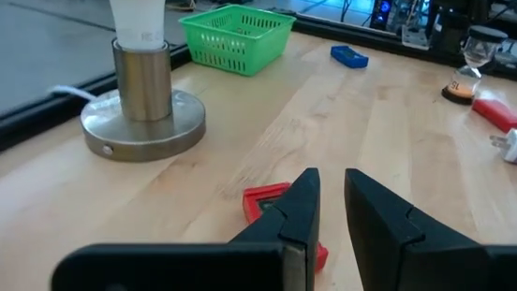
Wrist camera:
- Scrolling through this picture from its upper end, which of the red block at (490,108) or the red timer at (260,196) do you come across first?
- The red block.
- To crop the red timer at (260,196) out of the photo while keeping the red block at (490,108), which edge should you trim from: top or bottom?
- Bottom.
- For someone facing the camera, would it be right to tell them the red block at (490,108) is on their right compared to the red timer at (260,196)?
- No.
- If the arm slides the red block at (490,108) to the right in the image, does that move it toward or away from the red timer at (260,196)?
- Away from.
